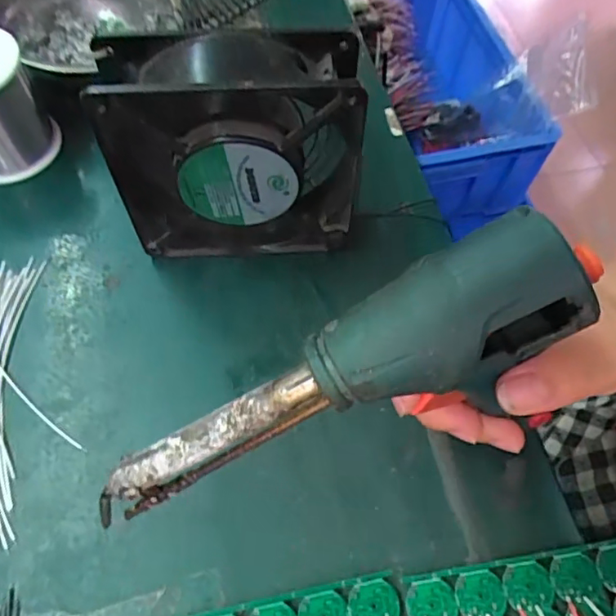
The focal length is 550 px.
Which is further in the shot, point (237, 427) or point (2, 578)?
point (2, 578)

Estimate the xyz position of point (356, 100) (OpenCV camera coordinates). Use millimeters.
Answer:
(20, -86, 230)

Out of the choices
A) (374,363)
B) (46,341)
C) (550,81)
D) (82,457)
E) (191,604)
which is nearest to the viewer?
(374,363)

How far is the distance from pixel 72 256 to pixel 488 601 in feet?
0.923

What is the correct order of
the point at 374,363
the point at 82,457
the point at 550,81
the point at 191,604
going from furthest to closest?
the point at 550,81 → the point at 82,457 → the point at 191,604 → the point at 374,363

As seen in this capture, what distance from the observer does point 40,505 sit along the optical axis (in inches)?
10.13

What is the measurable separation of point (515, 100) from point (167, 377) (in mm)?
780

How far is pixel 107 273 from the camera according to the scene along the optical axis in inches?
12.60

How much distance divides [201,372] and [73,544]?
98 mm

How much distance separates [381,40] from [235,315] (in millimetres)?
406

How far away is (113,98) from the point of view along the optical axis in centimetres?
22.5

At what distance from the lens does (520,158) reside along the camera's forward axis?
84.2 centimetres

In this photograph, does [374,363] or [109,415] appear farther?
[109,415]

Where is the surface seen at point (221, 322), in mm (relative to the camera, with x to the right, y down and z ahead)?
(-48, 8, 310)

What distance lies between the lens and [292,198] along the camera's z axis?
28.3 centimetres

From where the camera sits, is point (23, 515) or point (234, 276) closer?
point (23, 515)

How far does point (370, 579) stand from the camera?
0.783 ft

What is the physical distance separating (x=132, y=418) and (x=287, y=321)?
96 millimetres

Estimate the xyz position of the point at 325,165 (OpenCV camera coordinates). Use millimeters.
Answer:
(10, -82, 318)

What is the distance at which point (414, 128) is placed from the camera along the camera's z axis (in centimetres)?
100.9

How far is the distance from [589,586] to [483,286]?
6.44 inches

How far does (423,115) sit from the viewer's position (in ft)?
3.302

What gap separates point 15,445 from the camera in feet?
0.876
